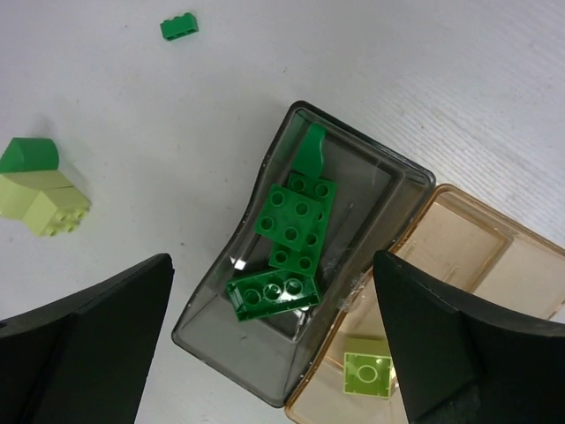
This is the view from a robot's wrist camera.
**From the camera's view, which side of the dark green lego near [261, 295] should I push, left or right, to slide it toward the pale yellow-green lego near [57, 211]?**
right

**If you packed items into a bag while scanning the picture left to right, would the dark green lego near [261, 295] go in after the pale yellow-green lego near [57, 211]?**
yes

